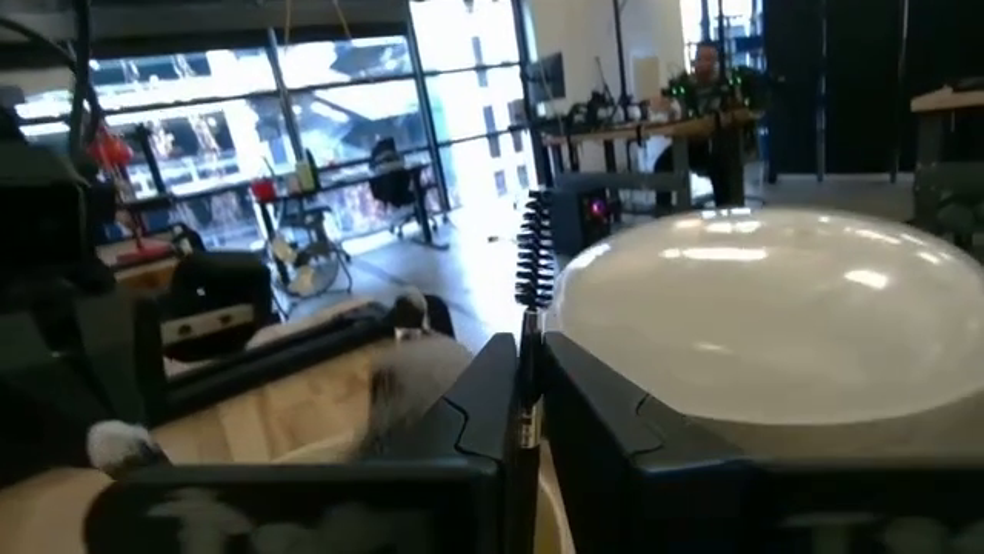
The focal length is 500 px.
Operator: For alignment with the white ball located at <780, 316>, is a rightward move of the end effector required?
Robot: yes
